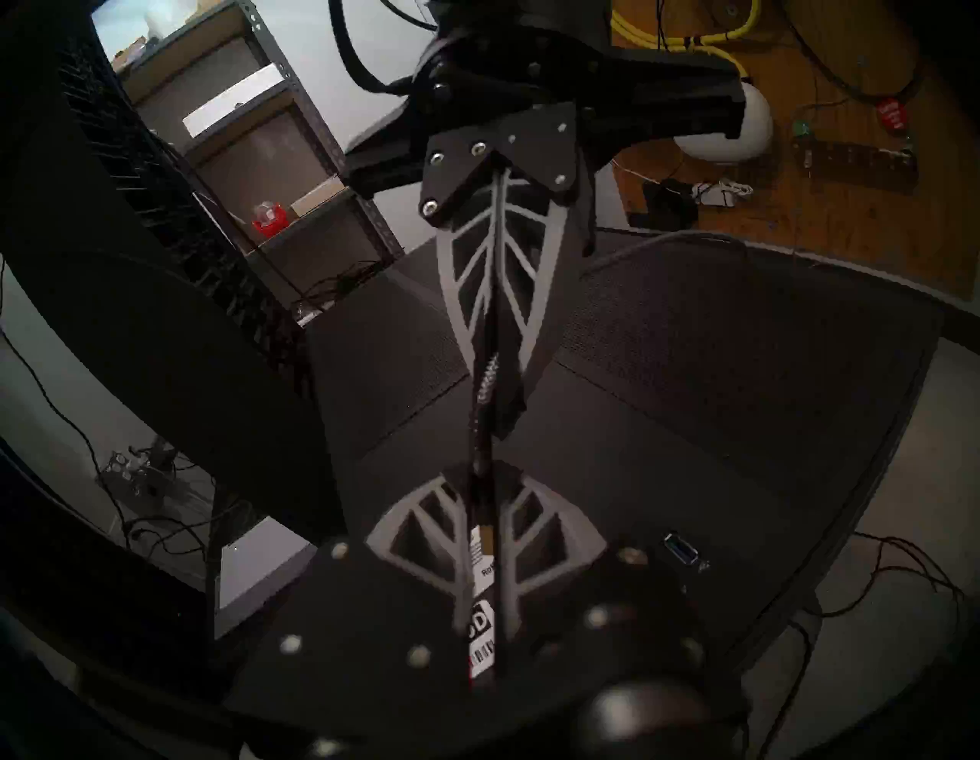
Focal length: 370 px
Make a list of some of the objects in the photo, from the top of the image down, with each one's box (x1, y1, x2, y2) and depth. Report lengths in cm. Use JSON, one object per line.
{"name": "white box", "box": [183, 64, 283, 138], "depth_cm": 93.7}
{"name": "white round object", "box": [674, 82, 773, 164], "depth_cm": 75.5}
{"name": "white box", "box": [291, 176, 345, 216], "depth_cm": 117.6}
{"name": "red plastic object", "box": [252, 203, 289, 239], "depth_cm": 113.8}

